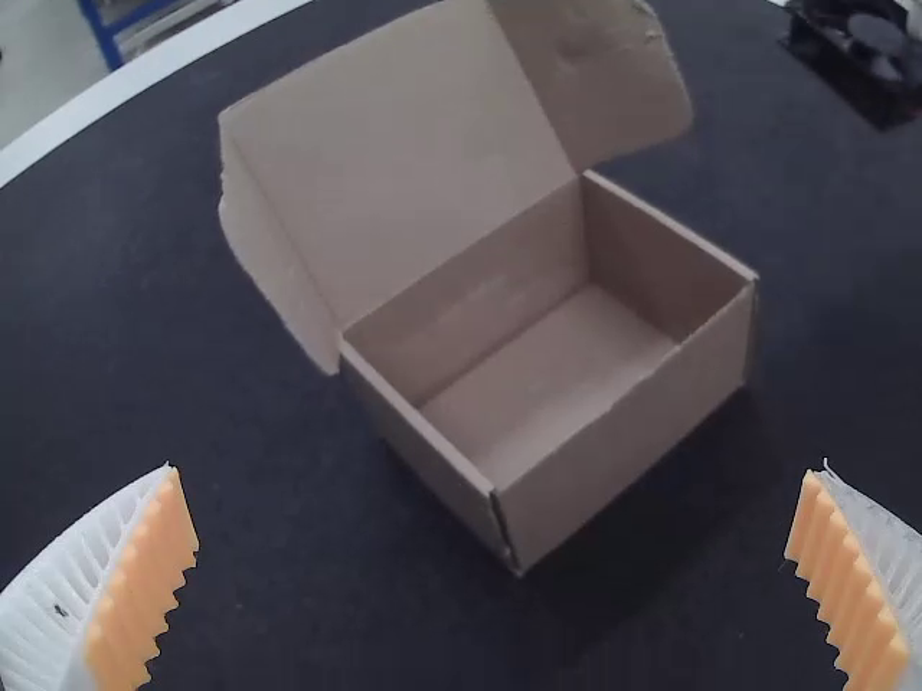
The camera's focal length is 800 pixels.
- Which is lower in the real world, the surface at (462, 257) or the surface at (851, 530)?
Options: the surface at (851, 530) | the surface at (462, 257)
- the surface at (462, 257)
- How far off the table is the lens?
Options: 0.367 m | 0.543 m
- 0.367 m
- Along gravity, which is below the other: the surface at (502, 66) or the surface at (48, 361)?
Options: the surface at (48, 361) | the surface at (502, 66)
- the surface at (48, 361)
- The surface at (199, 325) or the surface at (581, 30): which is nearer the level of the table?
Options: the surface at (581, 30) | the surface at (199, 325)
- the surface at (199, 325)
